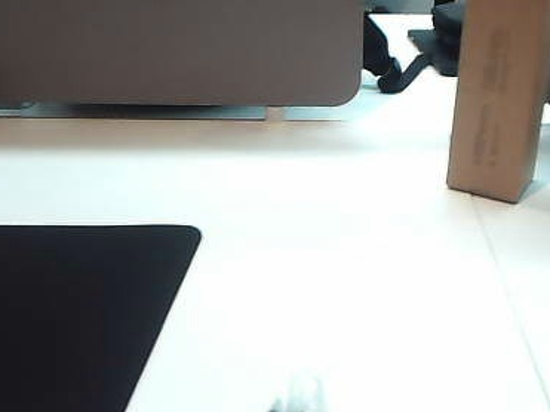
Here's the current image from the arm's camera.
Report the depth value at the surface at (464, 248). 50.5 centimeters.
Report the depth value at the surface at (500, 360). 38.6 centimeters.
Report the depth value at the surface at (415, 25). 128.7 centimeters.
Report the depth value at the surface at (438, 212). 56.2 centimeters.
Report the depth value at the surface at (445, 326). 41.9 centimeters.
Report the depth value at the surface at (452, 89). 90.0 centimeters.
